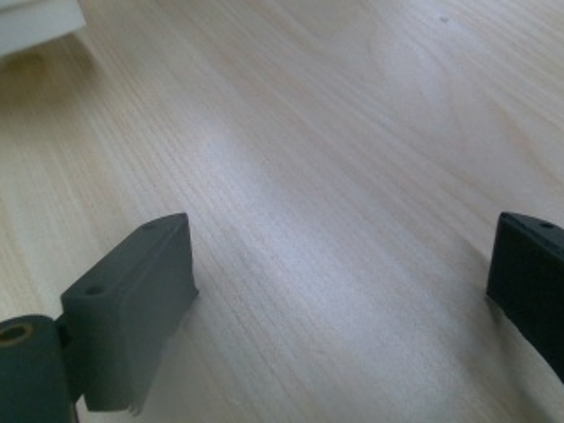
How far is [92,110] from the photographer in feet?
0.462

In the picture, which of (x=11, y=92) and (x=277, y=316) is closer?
(x=277, y=316)

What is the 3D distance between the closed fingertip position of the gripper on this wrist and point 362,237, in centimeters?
0.7

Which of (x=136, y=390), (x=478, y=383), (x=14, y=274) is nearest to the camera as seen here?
(x=136, y=390)

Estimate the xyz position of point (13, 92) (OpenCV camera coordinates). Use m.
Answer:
(-0.099, -0.044, 0.148)

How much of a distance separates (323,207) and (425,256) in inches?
1.30

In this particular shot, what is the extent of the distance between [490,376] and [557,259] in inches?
1.62

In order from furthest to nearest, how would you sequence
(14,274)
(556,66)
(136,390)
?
(556,66)
(14,274)
(136,390)

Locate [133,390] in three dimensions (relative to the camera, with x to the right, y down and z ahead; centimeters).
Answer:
(-2.5, 3.0, 6.6)

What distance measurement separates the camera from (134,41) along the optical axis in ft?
0.518

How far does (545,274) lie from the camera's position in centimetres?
6.9

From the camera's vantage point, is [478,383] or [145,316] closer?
[145,316]

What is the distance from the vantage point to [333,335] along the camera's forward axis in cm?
9.9

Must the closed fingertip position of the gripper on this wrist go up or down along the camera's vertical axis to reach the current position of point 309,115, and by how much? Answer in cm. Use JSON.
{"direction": "up", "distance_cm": 4.0}

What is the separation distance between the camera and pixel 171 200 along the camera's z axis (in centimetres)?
12.1

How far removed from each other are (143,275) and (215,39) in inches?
4.67

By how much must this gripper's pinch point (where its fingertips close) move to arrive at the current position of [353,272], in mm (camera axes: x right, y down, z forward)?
(4, 11, -5)

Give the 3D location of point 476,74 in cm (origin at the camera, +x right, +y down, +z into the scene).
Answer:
(7.3, -5.1, 13.8)

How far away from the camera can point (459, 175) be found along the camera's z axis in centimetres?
11.8

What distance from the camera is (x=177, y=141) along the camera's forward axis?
0.432ft

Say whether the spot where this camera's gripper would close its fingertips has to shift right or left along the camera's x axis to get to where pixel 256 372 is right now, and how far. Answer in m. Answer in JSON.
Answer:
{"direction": "left", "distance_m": 0.023}

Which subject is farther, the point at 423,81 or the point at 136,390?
the point at 423,81

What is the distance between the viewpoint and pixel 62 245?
11.6 centimetres

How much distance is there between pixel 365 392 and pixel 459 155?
79mm

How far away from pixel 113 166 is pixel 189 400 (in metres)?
0.077

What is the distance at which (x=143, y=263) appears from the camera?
71mm

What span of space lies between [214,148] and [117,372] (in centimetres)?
8.1
